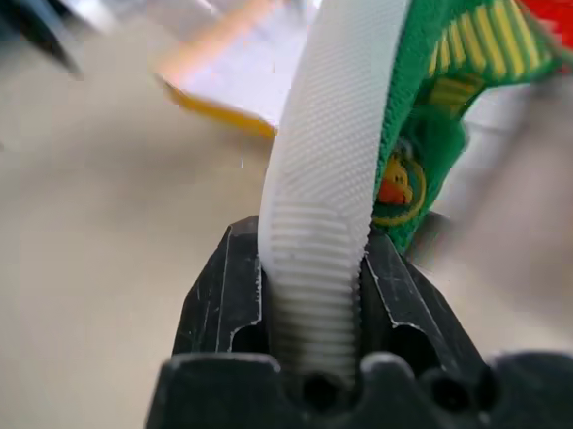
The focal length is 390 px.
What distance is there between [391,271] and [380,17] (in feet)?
0.178

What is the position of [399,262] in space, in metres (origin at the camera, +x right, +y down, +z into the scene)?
(0.020, 0.009, 0.071)

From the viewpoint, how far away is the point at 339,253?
0.069 metres

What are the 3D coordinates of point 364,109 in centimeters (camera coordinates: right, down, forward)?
(1.5, -2.0, 7.6)

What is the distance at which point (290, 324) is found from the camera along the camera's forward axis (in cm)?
6.6

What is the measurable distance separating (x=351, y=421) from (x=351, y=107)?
5.4cm

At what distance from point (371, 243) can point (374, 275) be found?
0.39 inches

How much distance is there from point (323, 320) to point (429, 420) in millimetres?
22

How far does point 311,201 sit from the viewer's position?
0.069m

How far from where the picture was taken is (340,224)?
6.9 centimetres

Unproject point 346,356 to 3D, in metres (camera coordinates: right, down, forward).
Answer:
(0.010, 0.025, 0.069)

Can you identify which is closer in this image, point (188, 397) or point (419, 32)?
point (188, 397)

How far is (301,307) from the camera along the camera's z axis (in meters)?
0.067

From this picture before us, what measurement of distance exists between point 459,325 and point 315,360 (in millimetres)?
24

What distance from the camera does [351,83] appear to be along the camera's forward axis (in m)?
0.077

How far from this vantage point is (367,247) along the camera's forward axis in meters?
0.074

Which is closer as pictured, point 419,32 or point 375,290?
point 375,290

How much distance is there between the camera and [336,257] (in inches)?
2.70

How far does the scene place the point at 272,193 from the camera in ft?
0.231

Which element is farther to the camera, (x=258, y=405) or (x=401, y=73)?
(x=401, y=73)

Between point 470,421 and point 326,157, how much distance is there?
0.046 meters
